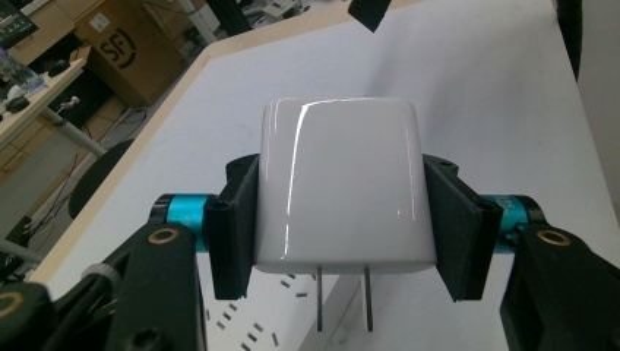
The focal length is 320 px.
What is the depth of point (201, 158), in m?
0.39
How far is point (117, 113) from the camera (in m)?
2.39
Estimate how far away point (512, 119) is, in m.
0.24
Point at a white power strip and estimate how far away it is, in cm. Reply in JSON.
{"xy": [268, 321], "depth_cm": 19.0}
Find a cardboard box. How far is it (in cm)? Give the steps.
Position in the image: (136, 62)
Edges: (99, 77), (153, 23)
Size in the image = √((153 − 99)² + (77 − 23)²) = 76 px
Actual size ≈ 54.9 cm
Distance = focal length × actual size / size in the image = 320 × 54.9 / 76 = 231.2 cm
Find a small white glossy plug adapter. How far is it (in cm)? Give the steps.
Position in the image: (342, 220)
Edges: (258, 215), (429, 211)
Size in the image = √((429 − 258)² + (215 − 211)²) = 171 px
Actual size ≈ 4.6 cm
Distance = focal length × actual size / size in the image = 320 × 4.6 / 171 = 8.6 cm
